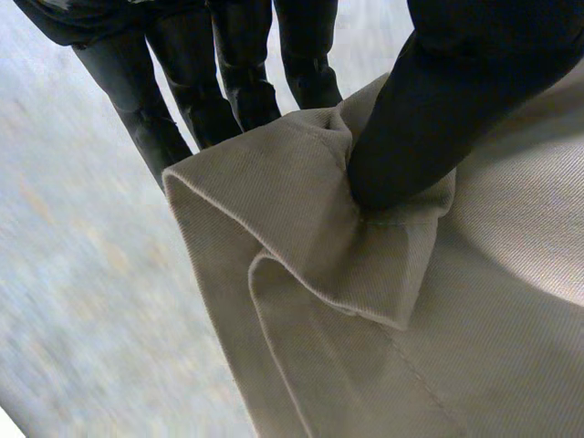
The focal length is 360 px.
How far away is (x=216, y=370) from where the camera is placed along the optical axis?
0.622 meters

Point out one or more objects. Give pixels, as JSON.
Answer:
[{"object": "shorts", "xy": [365, 348]}]

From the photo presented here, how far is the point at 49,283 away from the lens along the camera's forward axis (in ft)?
1.911

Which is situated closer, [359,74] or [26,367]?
[26,367]

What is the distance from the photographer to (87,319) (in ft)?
1.934

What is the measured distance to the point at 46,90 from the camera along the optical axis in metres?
0.600

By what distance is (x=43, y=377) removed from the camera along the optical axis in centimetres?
57.2

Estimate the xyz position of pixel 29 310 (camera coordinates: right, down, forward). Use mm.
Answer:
(-426, 144, 574)

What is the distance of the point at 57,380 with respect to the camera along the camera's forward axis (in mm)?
575

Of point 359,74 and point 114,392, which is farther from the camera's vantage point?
point 359,74

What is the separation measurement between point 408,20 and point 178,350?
784mm

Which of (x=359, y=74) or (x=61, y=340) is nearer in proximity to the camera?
(x=61, y=340)

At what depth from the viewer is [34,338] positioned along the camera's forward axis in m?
0.573

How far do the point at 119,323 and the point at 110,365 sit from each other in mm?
70

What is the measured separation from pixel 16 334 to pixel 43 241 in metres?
0.153

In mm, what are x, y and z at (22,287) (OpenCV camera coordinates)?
(-438, 107, 574)

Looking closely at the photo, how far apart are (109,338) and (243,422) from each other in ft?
0.890

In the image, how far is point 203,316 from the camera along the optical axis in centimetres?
62.3
